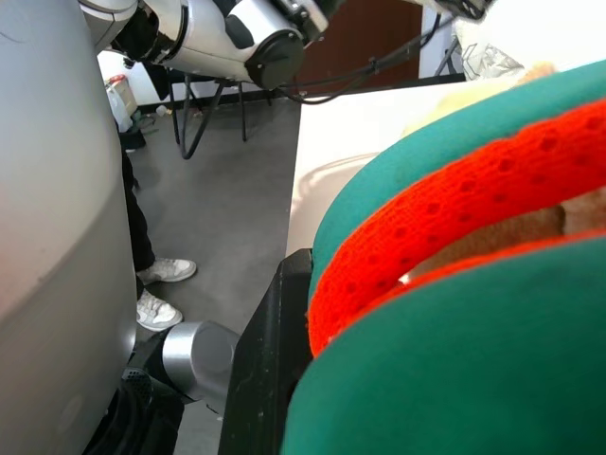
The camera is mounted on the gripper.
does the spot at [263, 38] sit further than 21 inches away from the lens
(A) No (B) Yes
A
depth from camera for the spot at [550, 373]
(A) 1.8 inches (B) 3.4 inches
A
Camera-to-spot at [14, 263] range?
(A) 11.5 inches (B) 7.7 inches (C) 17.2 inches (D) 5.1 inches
D
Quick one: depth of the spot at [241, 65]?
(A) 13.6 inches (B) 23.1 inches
A
